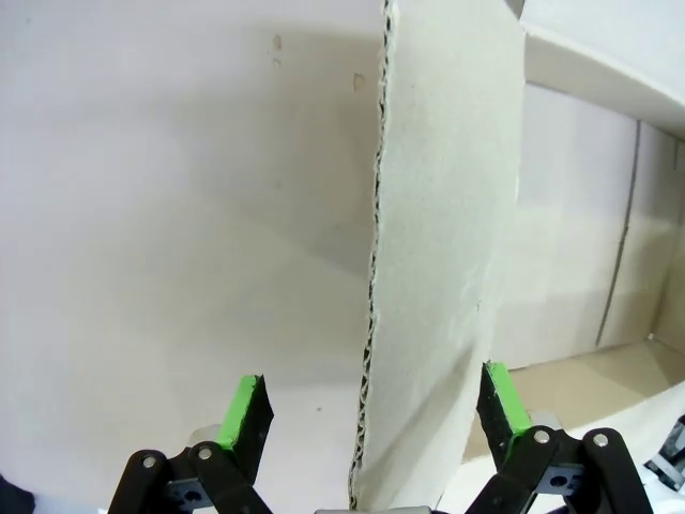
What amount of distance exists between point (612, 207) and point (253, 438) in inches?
13.64

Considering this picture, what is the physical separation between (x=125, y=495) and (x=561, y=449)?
0.391 ft

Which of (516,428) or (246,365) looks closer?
(516,428)

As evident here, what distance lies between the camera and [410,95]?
0.321 ft

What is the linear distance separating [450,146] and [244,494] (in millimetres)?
110

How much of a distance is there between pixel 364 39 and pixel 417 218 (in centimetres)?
20.4

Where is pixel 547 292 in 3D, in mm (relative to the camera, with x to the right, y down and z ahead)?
(179, 23, 291)

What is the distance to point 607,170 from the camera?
274 mm

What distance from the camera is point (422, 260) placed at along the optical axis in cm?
11.4

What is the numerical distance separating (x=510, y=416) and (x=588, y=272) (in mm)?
265

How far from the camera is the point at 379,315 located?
108 mm

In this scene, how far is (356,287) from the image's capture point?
0.294 metres

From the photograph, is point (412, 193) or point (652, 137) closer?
point (412, 193)

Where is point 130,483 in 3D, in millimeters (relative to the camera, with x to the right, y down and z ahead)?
(-51, 55, 78)

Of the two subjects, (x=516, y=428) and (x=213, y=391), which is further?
(x=213, y=391)

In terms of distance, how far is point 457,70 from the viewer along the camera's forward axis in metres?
0.107

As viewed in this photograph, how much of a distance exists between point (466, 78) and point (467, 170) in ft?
0.100

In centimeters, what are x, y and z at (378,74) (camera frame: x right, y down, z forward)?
(3.2, -13.8, 25.7)

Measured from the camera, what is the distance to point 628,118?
0.857 feet

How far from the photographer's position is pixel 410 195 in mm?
106

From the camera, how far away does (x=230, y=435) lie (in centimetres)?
10.1
